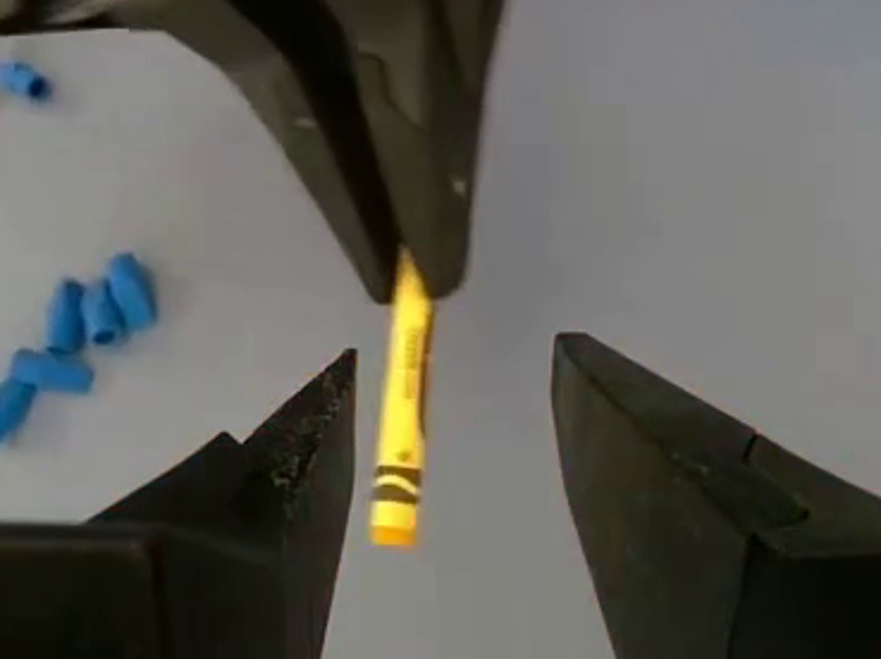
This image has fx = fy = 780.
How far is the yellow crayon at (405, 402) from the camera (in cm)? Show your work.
Real size ≈ 5.2 cm
Opposite edges: (391, 546), (418, 275)
Size in the image = √((418 − 391)² + (546 − 275)²) = 272 px
Depth = focal length × real size / size in the image = 780 × 5.2 / 272 = 14.9 cm
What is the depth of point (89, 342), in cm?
25.5
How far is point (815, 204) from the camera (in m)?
0.228
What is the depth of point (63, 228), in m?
0.272
